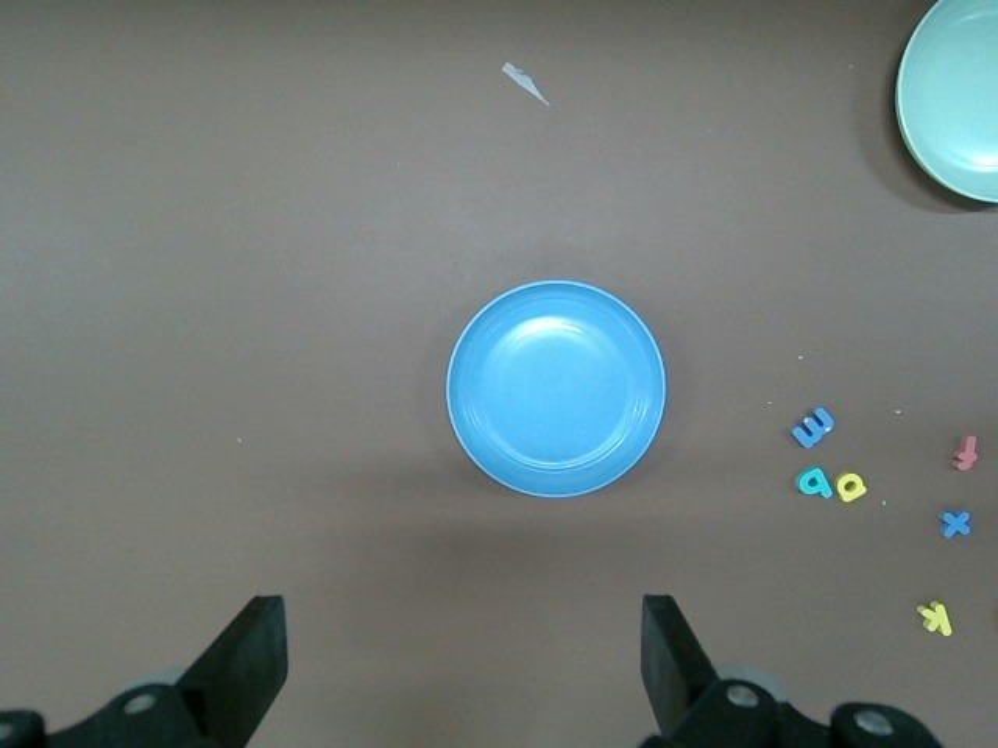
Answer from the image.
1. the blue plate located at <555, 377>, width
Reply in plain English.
The physical width of the blue plate located at <555, 377> comes out to 19.6 centimetres.
